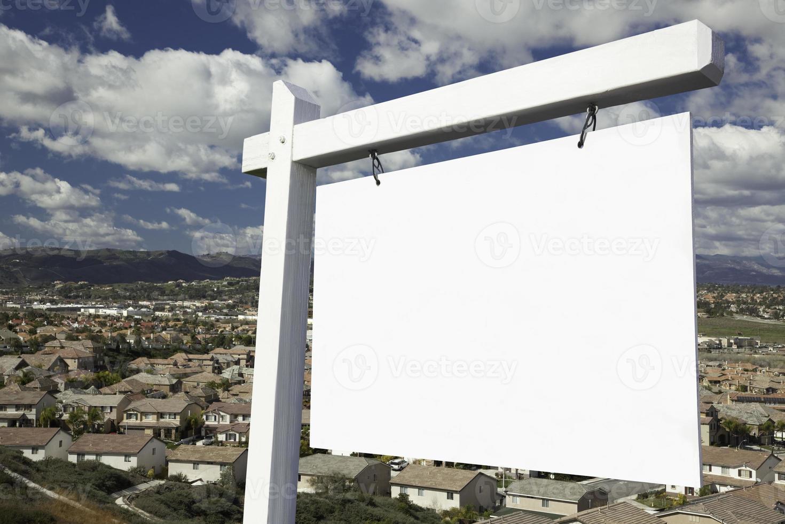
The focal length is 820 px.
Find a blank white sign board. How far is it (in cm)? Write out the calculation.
Position in the image: (515, 309)
Opposite edges: (314, 334), (694, 287)
Size in the image = sqrt((694 - 314)^2 + (334 - 287)^2) = 383 px
Physical size: about 80.0 cm
Depth = focal length * physical size / size in the image = 820 * 80.0 / 383 = 171.3 cm
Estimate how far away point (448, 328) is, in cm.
180.4
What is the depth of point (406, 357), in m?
1.863
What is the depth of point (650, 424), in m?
1.567
